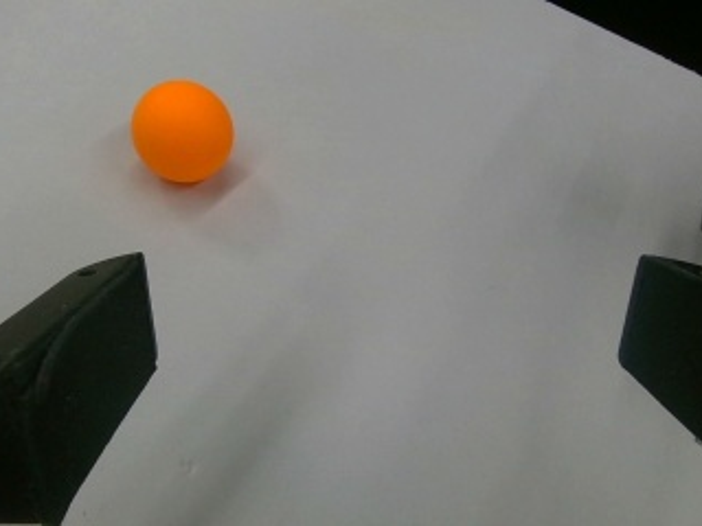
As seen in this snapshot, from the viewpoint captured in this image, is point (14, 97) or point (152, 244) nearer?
point (152, 244)

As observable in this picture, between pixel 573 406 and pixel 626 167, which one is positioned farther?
pixel 626 167

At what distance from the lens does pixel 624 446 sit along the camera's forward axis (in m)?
0.18

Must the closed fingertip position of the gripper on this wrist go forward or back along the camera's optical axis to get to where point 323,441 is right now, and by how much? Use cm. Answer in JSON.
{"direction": "forward", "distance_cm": 4.7}

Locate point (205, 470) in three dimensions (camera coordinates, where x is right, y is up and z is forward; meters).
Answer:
(-0.045, -0.065, 0.146)

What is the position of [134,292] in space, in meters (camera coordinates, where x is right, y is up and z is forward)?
(-0.039, -0.005, 0.086)

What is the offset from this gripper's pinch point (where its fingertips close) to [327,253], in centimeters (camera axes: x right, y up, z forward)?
(-1.6, 0.6, 8.8)

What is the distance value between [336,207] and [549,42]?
22.1 centimetres

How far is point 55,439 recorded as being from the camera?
6.3 cm

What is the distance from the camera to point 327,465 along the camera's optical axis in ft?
0.51

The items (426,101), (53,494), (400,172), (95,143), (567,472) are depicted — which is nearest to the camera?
(53,494)

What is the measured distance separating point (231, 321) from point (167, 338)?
0.90 inches

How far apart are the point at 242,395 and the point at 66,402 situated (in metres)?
0.10

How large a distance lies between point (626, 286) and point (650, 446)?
7.4cm

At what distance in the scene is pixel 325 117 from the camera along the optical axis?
244 millimetres

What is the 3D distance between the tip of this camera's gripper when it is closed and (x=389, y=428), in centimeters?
7.8

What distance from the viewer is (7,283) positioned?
16.3 cm

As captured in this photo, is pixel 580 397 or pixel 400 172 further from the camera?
pixel 400 172

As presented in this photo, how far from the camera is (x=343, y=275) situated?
0.20 meters

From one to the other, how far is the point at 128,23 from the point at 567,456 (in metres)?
0.29

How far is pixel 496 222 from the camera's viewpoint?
231 millimetres

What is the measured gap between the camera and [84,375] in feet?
0.23

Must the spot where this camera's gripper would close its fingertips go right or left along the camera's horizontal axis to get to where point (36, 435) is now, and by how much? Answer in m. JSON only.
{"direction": "left", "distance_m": 0.046}

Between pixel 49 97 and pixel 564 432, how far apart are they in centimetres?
26.0

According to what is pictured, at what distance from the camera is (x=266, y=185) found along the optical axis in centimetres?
21.2

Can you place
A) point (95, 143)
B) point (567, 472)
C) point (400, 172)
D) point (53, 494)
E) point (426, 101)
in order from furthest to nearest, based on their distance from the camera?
point (426, 101) > point (400, 172) > point (95, 143) > point (567, 472) > point (53, 494)

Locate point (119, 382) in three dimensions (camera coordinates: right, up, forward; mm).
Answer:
(-39, -20, 80)
